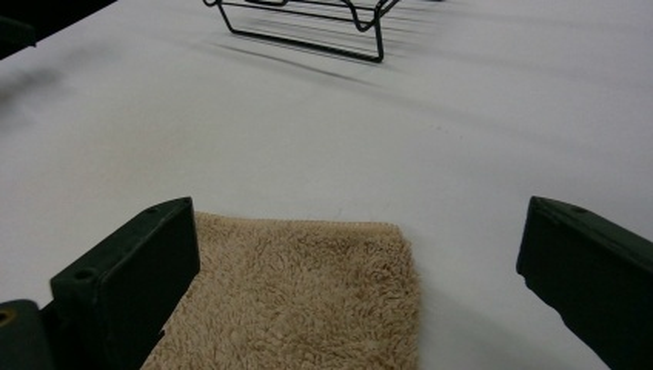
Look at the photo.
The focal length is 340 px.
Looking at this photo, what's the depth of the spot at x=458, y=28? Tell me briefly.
About 272 mm from the camera.
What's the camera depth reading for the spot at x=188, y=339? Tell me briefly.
Roughly 146 mm.
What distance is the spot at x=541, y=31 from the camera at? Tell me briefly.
It's about 244 mm away.
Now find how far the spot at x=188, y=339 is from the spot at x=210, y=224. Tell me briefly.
Just about 59 mm.
